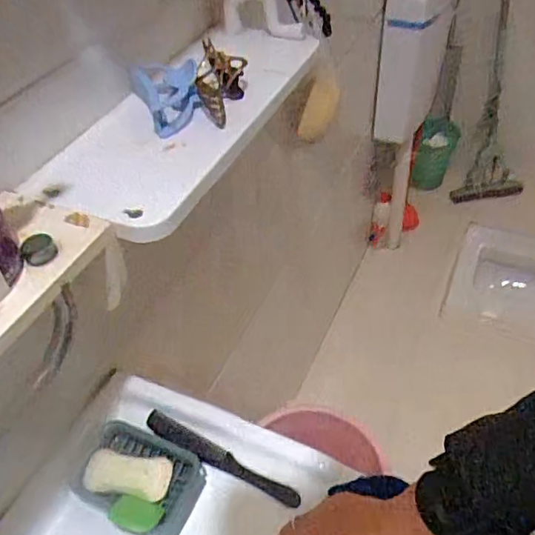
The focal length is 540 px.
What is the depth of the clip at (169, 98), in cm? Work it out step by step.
Endpoints: (163, 65), (163, 138)
True size ≈ 6.3 cm
Apparent size = 138 - 65 = 73 px
Distance from the camera = focal length × true size / apparent size = 540 × 6.3 / 73 = 46.6 cm
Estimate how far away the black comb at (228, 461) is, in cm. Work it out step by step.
Endpoints: (147, 417), (299, 505)
True size ≈ 17.9 cm
Apparent size = √((299 - 147)² + (505 - 417)²) = 176 px
Distance from the camera = focal length × true size / apparent size = 540 × 17.9 / 176 = 54.9 cm
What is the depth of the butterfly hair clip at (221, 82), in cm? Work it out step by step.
Endpoints: (205, 38), (222, 128)
True size ≈ 8.1 cm
Apparent size = √((222 - 205)² + (128 - 38)²) = 92 px
Distance from the camera = focal length × true size / apparent size = 540 × 8.1 / 92 = 47.5 cm
